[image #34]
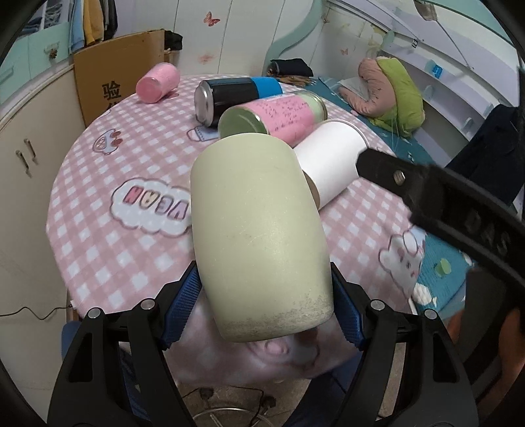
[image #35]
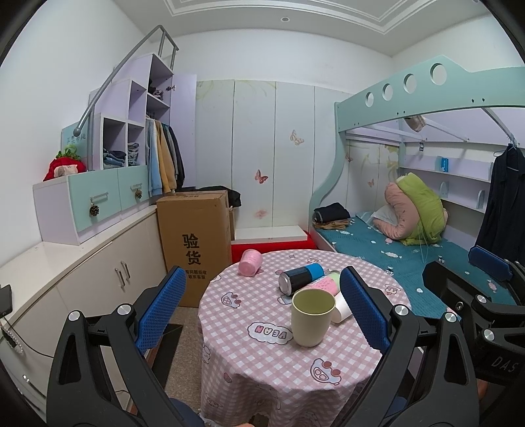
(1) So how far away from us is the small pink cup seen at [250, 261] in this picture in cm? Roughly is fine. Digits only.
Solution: 57
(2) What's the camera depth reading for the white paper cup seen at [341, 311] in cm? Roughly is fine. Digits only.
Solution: 35
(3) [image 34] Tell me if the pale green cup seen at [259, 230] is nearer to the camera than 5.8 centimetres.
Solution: no
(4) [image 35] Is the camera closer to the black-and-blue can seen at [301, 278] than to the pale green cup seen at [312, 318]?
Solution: no
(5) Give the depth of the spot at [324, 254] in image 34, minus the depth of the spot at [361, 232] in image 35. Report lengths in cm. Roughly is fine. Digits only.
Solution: -156
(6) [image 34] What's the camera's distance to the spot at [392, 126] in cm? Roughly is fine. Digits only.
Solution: 112
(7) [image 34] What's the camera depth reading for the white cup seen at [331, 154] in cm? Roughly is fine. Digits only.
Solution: 15
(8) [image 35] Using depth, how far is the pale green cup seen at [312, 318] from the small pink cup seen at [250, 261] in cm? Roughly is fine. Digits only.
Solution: 31
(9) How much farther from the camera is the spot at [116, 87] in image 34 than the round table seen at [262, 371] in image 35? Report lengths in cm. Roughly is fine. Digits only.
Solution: 36
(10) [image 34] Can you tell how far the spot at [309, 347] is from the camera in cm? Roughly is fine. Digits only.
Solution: 11
